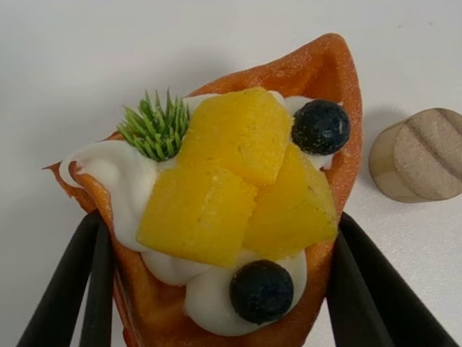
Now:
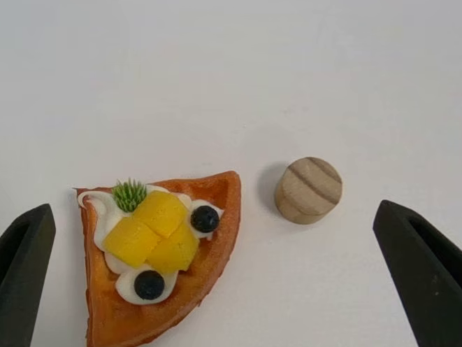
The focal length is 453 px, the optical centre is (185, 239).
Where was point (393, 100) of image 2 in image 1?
out of view
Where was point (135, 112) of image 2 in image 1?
[172, 11]
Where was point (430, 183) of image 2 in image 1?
out of view
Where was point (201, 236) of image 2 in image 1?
moved
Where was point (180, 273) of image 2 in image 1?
moved
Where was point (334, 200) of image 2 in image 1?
out of view
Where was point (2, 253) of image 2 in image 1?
on the gripper
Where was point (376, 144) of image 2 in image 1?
out of view
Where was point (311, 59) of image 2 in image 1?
out of view
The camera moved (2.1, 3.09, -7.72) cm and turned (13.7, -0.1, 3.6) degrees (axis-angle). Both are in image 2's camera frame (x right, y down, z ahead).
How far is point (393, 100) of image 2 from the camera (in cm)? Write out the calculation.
Same point in image 1: out of view, so can't triangulate
Depth by eye ≈ 27.0 cm
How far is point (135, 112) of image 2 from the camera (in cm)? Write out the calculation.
Same point in image 1: (172, 11)
Lens distortion: small
With the camera's turn undone = (172, 11) rotated by (-13.7, 0.1, -3.6) degrees = (164, 135)
Parallax in x = 164 - 135 = 29 px
Pixels from centre = 164 - 185 = -21 px
Depth = (focal length · move right - pixels from centre · move ahead) / parallax = (453 · 2.1 - (-21) · (-7.72)) / 29 = (951.3 - 162.12) / 29 = 789.18 / 29 = 27.2 cm
